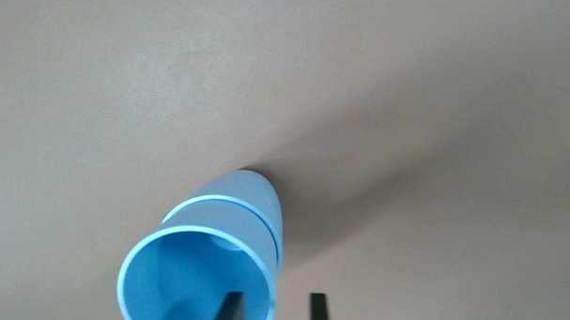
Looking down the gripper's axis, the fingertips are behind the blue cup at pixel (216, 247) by 4.4 in.
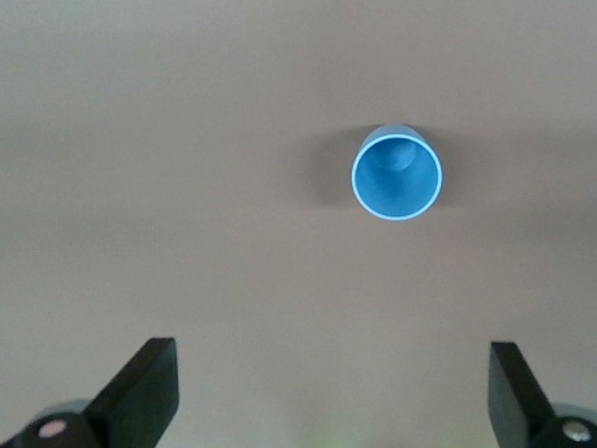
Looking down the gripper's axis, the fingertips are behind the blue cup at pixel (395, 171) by 15.8 in.
